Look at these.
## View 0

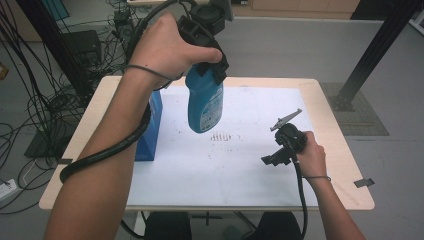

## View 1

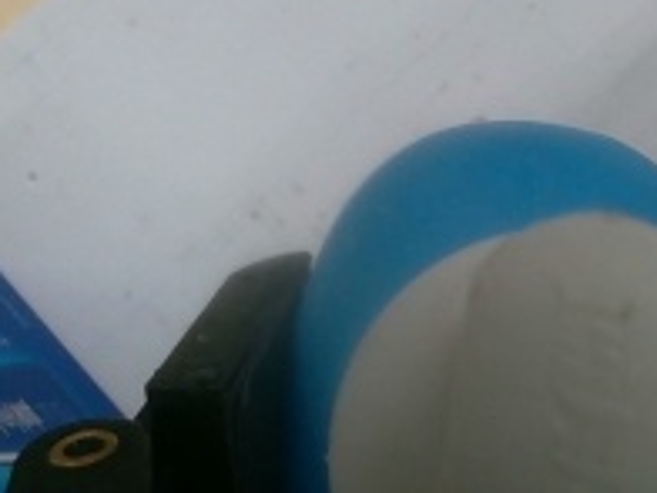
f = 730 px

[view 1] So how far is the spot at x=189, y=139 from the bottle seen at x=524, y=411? 44.9 centimetres
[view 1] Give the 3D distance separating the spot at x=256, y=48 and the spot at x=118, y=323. 19.6 centimetres
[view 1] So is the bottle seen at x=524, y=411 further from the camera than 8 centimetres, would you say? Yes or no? No.
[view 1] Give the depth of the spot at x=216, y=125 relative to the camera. The depth is 48.4 centimetres.
